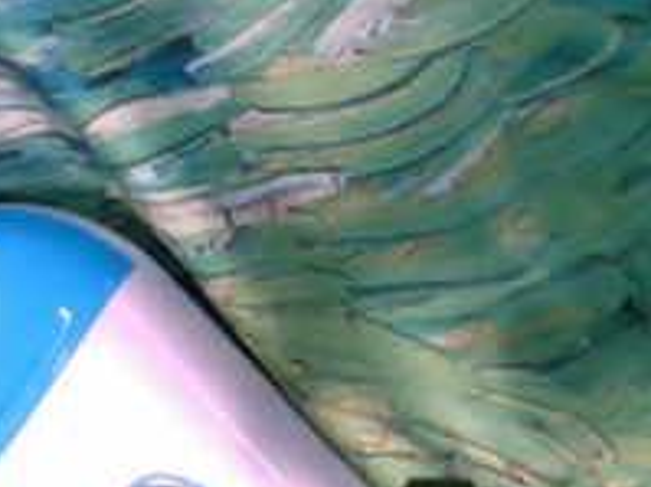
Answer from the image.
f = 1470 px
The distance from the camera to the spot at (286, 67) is 30.3 cm.
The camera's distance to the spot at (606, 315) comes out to 30.1 cm.
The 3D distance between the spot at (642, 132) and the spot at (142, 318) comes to 11.2 cm.
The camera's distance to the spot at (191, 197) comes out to 31.3 cm.
